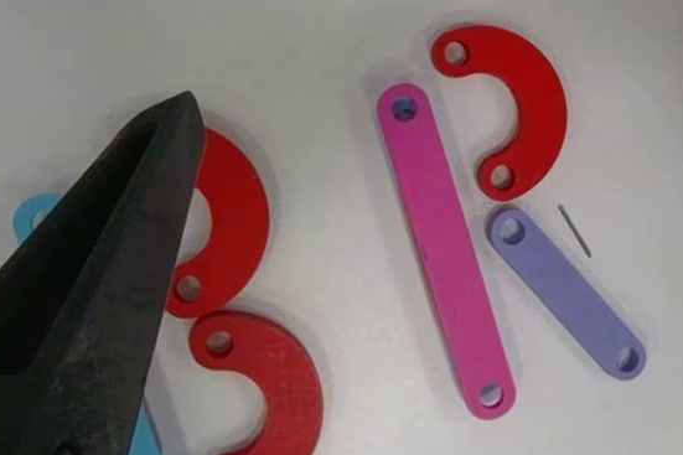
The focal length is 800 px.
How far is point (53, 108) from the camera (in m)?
0.276
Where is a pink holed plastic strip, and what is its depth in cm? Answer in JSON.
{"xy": [444, 243], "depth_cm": 29.9}
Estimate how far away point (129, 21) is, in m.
0.282
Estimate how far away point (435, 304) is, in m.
0.300
